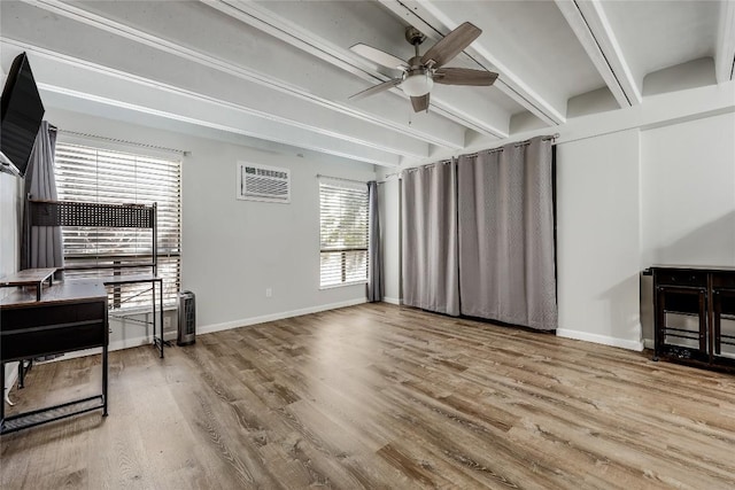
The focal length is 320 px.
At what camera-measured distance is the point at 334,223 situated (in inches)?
222

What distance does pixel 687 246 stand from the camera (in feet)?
10.6

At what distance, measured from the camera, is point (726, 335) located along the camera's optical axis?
2916 millimetres

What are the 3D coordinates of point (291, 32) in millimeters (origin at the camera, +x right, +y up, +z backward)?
(-496, 1381, -2084)

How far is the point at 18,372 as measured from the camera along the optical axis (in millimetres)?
2682

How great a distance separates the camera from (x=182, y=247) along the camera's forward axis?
3.97 m

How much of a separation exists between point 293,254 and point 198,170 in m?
1.74

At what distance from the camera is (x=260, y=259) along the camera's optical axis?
4.63 meters

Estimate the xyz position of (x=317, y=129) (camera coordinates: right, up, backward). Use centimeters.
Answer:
(-58, 135, -373)

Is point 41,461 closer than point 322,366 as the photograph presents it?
Yes

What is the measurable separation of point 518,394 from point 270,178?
4022 mm

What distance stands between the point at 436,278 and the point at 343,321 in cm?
161

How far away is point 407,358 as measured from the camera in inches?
126

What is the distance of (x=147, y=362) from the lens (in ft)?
10.4

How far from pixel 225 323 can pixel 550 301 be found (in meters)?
4.16

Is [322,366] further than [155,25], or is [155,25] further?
[322,366]

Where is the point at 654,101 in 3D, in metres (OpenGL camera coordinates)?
(2.91, 1.46, -3.26)

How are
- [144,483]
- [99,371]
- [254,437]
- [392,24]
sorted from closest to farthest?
1. [144,483]
2. [254,437]
3. [392,24]
4. [99,371]

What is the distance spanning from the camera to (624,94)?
312 centimetres

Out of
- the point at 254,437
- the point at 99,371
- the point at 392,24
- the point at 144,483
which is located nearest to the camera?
the point at 144,483

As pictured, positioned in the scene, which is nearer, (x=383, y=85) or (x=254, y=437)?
(x=254, y=437)

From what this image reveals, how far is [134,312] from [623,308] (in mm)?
5392

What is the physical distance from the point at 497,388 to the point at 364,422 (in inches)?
45.5
